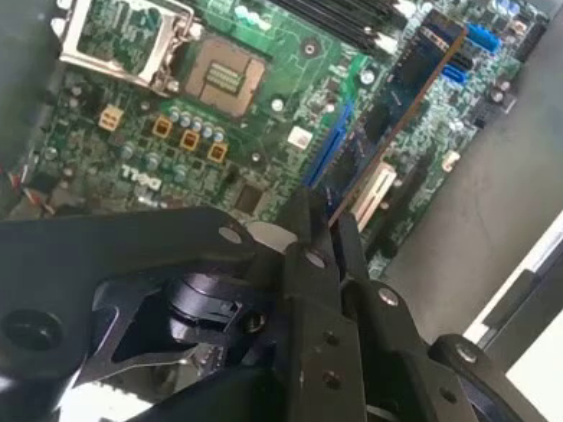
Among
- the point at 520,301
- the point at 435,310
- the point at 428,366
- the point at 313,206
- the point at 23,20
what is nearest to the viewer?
the point at 428,366

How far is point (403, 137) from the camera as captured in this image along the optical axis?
14.40 inches

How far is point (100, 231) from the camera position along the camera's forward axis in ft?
0.313

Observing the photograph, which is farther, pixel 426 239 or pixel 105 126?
pixel 426 239

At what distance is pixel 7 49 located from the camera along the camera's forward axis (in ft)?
0.882

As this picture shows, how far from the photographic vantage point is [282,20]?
1.099 feet

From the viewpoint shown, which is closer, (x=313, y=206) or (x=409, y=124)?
(x=313, y=206)

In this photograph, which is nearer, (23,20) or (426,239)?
(23,20)

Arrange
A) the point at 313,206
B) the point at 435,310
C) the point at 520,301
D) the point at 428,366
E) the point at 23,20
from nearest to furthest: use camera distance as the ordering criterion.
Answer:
1. the point at 428,366
2. the point at 313,206
3. the point at 520,301
4. the point at 23,20
5. the point at 435,310

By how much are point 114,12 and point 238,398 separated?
0.303m

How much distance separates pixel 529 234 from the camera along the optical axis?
0.278 meters

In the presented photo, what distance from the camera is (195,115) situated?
1.180 feet

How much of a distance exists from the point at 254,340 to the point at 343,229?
1.94 inches

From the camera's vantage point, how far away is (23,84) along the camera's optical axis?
0.313 metres

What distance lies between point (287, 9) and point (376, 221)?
14.8cm

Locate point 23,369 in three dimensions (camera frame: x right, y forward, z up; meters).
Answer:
(-0.029, 0.065, -0.018)

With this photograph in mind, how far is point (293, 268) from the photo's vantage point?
0.119 metres

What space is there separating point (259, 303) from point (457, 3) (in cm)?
27.8

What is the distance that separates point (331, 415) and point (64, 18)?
0.967 ft

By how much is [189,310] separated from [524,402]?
0.066 meters

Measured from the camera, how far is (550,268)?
22.9 cm

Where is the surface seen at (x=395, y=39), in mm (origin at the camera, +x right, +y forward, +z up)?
(65, 327, 97)

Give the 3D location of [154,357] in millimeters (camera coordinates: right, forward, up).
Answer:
(-23, 104, -27)
